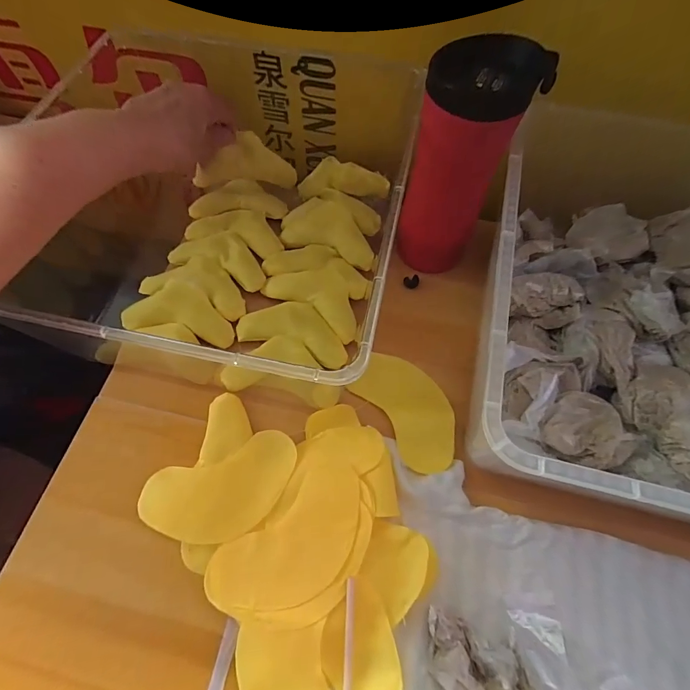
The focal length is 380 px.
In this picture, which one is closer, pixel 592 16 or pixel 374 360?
pixel 374 360

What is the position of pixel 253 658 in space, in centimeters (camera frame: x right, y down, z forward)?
(-6.1, 21.0, 25.7)

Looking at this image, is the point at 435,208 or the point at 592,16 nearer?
the point at 435,208

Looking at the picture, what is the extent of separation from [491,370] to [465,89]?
0.201m

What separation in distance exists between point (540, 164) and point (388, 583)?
2.342 ft

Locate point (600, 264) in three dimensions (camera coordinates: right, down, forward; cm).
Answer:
(22.3, -7.0, 33.4)

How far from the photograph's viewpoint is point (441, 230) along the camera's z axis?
14.38 inches

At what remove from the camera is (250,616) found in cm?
26.7

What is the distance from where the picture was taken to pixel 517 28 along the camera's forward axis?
1.976 ft

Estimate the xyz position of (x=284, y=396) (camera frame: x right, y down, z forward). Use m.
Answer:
(-0.054, 0.046, 0.346)

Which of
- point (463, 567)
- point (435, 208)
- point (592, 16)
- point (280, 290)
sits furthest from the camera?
point (592, 16)

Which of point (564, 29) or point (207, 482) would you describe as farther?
point (564, 29)

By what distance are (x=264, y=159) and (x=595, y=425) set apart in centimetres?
39.0

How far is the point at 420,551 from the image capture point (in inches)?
10.89

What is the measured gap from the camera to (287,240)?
412 mm

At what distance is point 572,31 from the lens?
56.2cm

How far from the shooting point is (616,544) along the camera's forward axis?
0.291 meters

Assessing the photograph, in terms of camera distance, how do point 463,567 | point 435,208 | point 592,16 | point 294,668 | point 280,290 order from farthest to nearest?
point 592,16
point 280,290
point 435,208
point 463,567
point 294,668

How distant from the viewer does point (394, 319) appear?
1.320 ft

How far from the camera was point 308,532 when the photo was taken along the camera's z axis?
0.289m

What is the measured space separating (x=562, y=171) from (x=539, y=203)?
0.067 m

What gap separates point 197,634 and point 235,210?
0.386 meters

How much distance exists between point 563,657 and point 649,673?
0.108m
